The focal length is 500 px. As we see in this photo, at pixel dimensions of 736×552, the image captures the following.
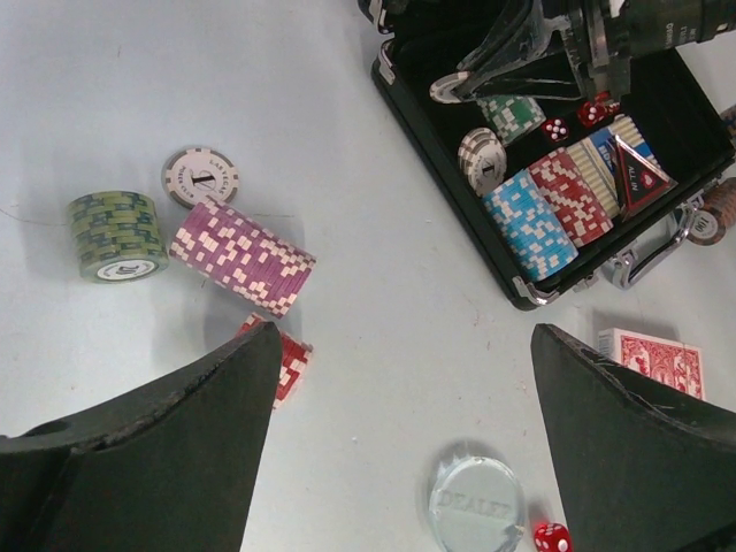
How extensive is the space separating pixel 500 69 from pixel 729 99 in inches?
15.99

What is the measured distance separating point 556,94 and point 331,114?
0.488 ft

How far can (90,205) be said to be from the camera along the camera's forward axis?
244 mm

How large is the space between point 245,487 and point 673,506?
93mm

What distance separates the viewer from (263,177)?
31.6cm

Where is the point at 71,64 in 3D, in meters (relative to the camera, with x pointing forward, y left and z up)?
(0.298, 0.170, 0.122)

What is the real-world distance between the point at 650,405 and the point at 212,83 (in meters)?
0.317

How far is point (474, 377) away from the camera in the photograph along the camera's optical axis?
1.061 feet

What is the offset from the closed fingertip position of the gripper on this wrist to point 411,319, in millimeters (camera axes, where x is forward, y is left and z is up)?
(172, -19, -10)

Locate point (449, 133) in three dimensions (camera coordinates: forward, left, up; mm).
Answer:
(345, -58, 100)

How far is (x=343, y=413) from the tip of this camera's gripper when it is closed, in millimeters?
157

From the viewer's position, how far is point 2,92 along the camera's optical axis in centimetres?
28.2

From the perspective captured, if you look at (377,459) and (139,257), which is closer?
(139,257)

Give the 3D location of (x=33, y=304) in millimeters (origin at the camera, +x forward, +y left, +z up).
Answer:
(260, 166, -14)

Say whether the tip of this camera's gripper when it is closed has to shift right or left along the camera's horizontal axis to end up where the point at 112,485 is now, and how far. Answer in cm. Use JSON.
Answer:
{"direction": "left", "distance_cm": 4.5}

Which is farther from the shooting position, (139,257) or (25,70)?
(25,70)

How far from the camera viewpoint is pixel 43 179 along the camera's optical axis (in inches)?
10.89

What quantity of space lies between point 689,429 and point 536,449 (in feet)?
0.923

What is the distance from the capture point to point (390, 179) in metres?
0.344

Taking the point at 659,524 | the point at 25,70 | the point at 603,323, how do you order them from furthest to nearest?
the point at 603,323, the point at 25,70, the point at 659,524

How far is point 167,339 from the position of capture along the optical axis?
0.274 meters

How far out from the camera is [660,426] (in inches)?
2.81

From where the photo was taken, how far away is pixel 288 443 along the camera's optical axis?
27.8 cm

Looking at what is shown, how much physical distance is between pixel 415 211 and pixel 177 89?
0.169 m

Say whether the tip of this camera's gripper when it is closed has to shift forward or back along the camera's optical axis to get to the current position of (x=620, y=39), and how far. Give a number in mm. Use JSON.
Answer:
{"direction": "forward", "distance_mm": 56}

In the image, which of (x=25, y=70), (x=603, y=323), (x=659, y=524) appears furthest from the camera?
(x=603, y=323)
